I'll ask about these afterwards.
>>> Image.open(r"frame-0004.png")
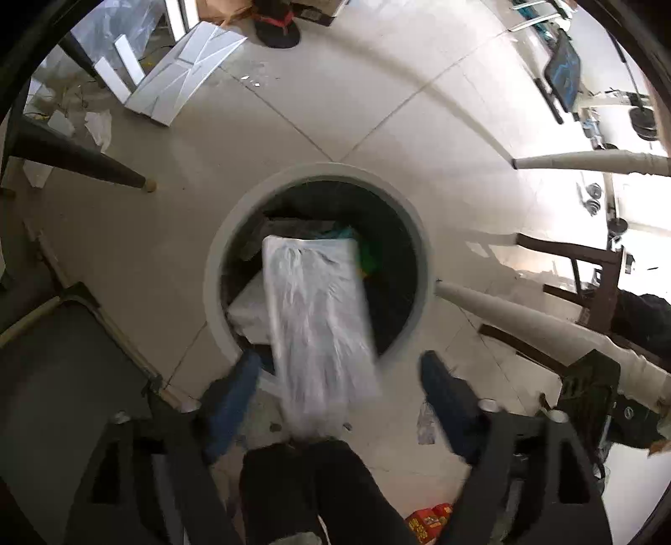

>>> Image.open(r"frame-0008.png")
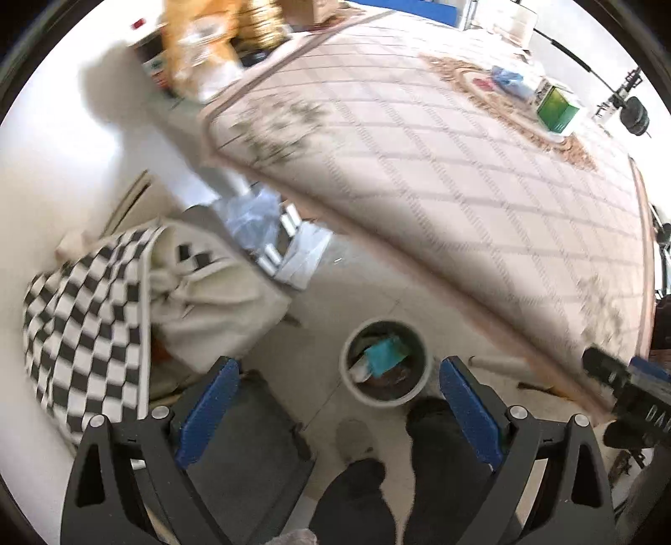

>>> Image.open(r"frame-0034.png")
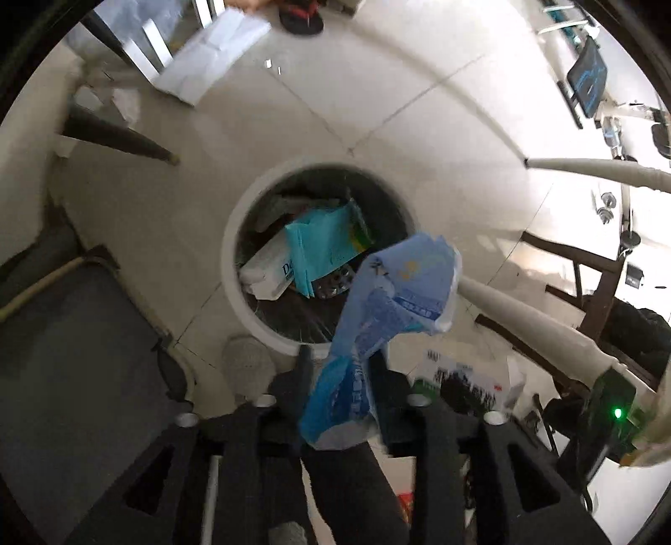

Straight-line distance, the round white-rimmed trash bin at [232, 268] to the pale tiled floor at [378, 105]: 48.8 cm.
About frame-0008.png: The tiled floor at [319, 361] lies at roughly 90.8 cm from the camera.
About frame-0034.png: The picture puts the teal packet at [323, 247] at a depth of 32.0 cm.
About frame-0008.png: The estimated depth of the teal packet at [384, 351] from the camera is 68.4 cm.
